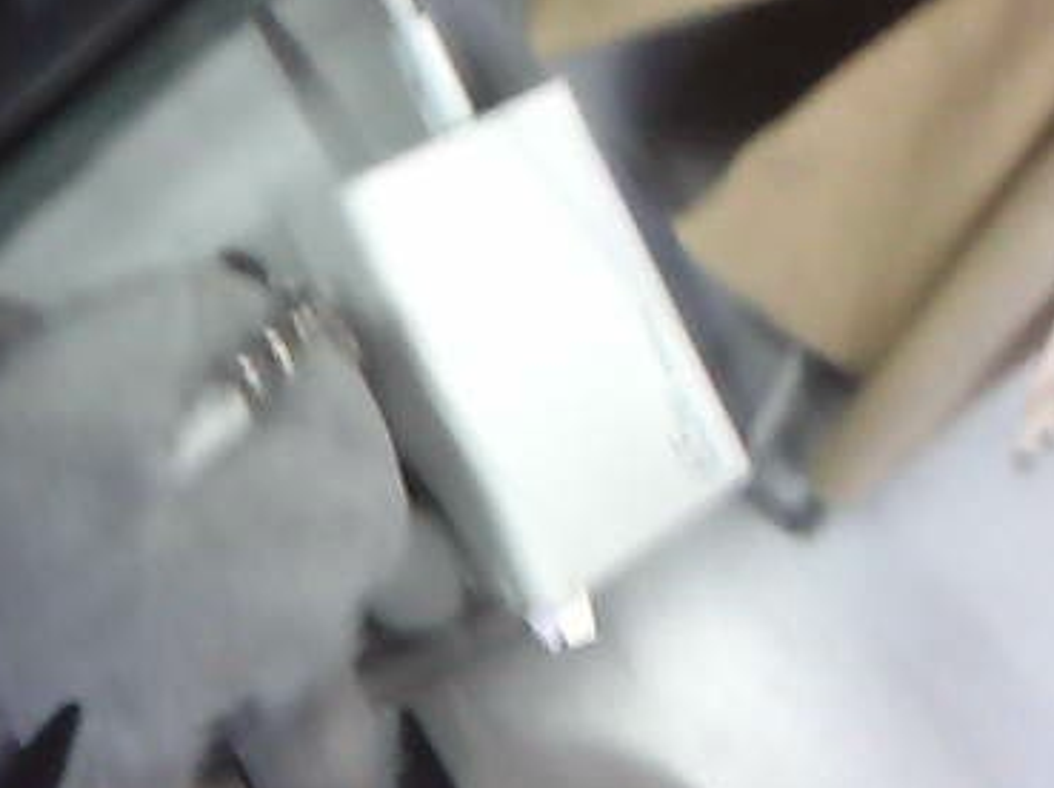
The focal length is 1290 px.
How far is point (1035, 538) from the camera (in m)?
0.25
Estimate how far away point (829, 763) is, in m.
0.22
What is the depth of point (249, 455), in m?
0.14
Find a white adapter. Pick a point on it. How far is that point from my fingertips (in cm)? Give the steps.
Where the fingertips would meet: at (237, 728), depth ≈ 9.5 cm
White adapter: at (546, 392), depth ≈ 18.7 cm
Forward = object depth − fingertip depth = 18.7 − 9.5 = 9.2 cm
Right of the fingertips ≈ 3.6 cm
Down from the fingertips ≈ -1.1 cm
Straight-line distance = √(forward² + right² + down²) = √(9.2² + 3.6² + (-1.1)²) = 9.9 cm
